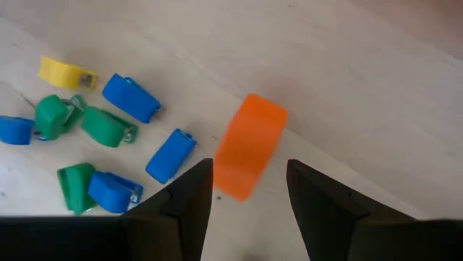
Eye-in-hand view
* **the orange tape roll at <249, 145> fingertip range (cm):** 1
